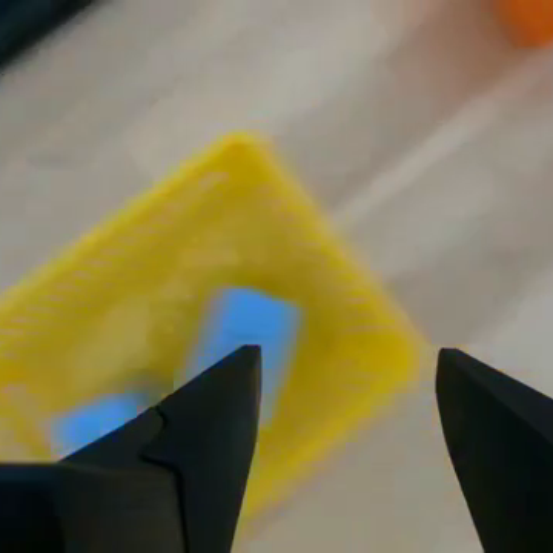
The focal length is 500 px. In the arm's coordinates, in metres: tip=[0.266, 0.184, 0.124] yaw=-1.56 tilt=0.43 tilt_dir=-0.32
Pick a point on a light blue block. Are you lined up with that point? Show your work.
Light blue block: at (254, 320)
Where the gripper would land: (283, 337)
Error right in the image: about -0.017 m
Error up in the image: about 0.010 m
Image right, in the arm's axes = (cos(yaw), sin(yaw)) = (cos(-1.56), sin(-1.56)) = (0.011, -1.000)
Image up, in the arm's axes = (-sin(yaw), cos(yaw)) = (1.000, 0.011)
Move = error right * image right + error up * image up = -0.017 * (0.011, -1.000) + 0.010 * (1.000, 0.011) = (0.010, 0.017) m
Target = tip + move = (0.266, 0.184) + (0.010, 0.017) = (0.276, 0.201) m
Distance to move = sqrt(0.010^2 + 0.017^2) = 0.01972 m
Lined up (within 0.02 m)? 0.01972 < 0.02, so yes
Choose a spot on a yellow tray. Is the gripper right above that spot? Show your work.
Yellow tray: at (86, 335)
Where the gripper would land: (283, 337)
Error right in the image: about -0.090 m
Error up in the image: about 0.002 m
Image right, in the arm's axes = (cos(yaw), sin(yaw)) = (cos(-1.56), sin(-1.56)) = (0.011, -1.000)
Image up, in the arm's axes = (-sin(yaw), cos(yaw)) = (1.000, 0.011)
Move = error right * image right + error up * image up = -0.090 * (0.011, -1.000) + 0.002 * (1.000, 0.011) = (0.001, 0.090) m
Target = tip + move = (0.266, 0.184) + (0.001, 0.090) = (0.267, 0.274) m
Distance to move = sqrt(0.001^2 + 0.090^2) = 0.090 m
Lined up (within 0.02 m)? 0.090 >= 0.02, so no
